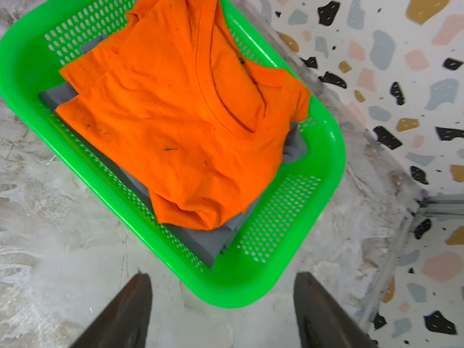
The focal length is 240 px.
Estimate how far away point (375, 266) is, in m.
0.411
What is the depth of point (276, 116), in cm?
28.0
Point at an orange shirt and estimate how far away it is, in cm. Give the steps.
Location: (183, 111)
Opposite edges: (115, 33), (265, 188)
Span in pixels = sqrt((265 - 115)^2 + (188 - 33)^2) = 216 px
Physical span ≈ 24.6 cm
Depth = focal length * physical span / span in pixels = 240 * 24.6 / 216 = 27.3 cm
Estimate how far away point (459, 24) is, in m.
0.288
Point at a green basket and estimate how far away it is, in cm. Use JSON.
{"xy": [40, 44], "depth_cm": 25.5}
